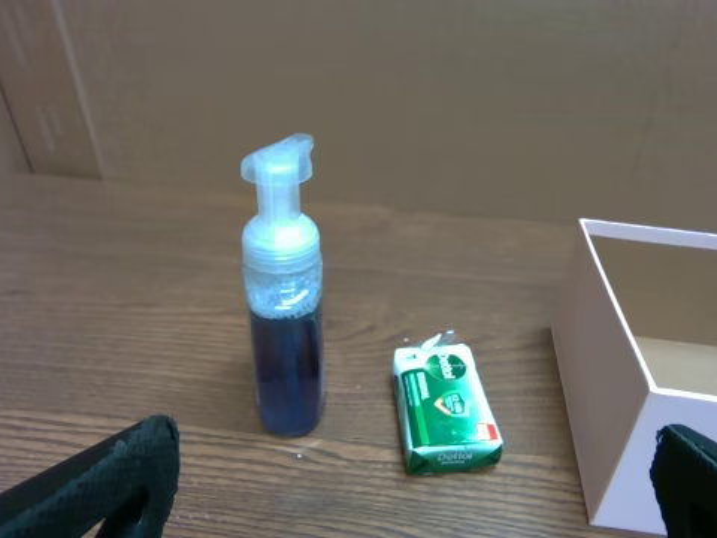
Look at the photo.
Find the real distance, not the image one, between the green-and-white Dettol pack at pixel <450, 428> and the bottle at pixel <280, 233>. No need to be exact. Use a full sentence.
The distance from the green-and-white Dettol pack at pixel <450, 428> to the bottle at pixel <280, 233> is 6 inches.
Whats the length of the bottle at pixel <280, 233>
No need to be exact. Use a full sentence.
The object referred to as the bottle at pixel <280, 233> is roughly 7 inches long.
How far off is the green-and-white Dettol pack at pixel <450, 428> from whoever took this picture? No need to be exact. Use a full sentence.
The green-and-white Dettol pack at pixel <450, 428> lies at roughly 11 inches from the camera.
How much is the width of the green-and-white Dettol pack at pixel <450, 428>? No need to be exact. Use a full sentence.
A gripper closing on the green-and-white Dettol pack at pixel <450, 428> needs an opening of about 2 inches.
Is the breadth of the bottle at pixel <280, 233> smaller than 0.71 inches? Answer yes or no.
No.
